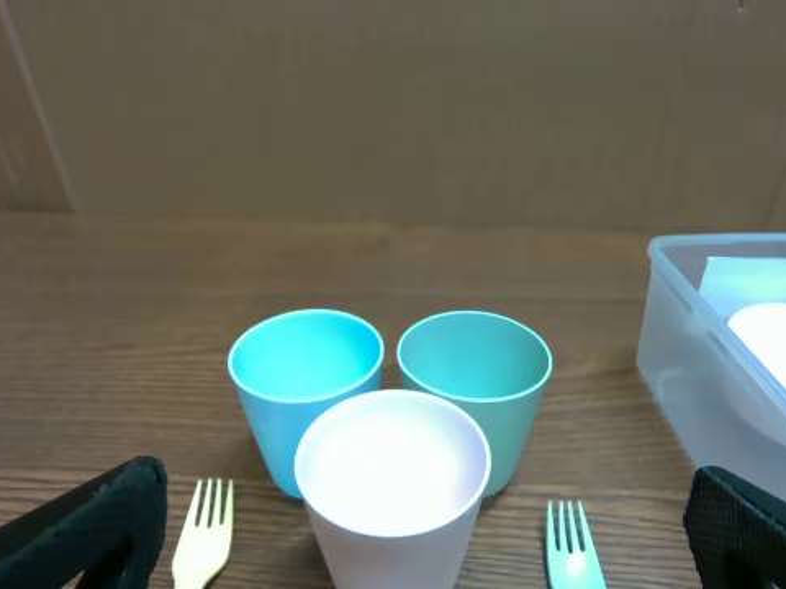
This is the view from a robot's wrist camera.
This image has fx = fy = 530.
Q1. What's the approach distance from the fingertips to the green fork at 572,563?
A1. 103 millimeters

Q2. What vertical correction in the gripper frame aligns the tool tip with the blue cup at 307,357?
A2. Down 92 millimeters

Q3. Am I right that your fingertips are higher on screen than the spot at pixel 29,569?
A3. Yes

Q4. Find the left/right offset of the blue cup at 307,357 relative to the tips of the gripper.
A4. Left 70 millimeters

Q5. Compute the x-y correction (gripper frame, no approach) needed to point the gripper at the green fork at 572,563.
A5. Right 69 millimeters; down 158 millimeters

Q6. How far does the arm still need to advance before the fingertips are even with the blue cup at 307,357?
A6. 185 millimeters

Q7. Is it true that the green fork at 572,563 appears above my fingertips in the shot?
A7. No

